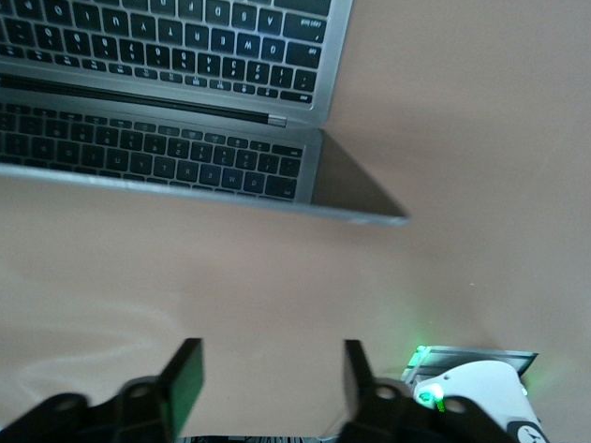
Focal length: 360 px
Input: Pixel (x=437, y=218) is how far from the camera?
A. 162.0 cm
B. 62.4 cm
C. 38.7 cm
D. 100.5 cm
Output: C
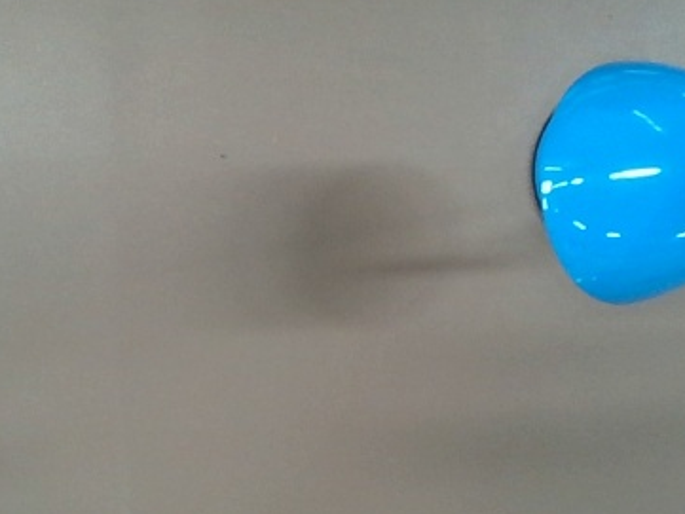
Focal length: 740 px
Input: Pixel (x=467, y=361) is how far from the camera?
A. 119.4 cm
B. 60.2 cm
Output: B
